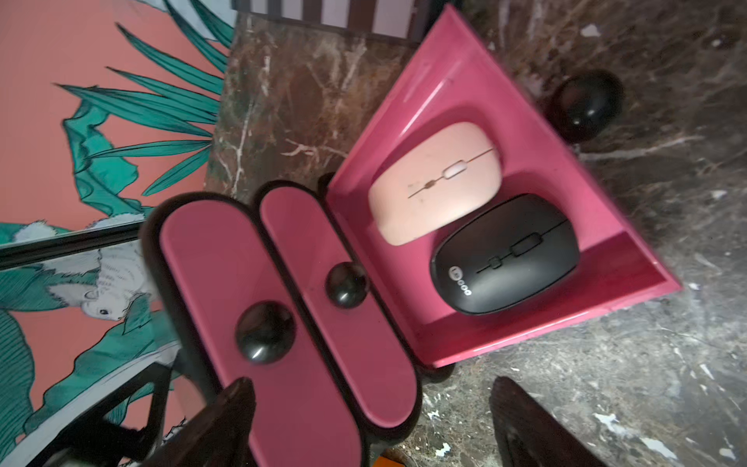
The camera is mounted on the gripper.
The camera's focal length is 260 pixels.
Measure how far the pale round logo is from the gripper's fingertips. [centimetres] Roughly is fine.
11 centimetres.
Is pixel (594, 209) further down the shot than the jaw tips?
No.
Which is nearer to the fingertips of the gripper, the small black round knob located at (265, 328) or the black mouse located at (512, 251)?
The small black round knob.
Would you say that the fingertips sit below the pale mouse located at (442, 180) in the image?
Yes.
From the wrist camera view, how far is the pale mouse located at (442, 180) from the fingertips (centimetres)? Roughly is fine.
13 centimetres.
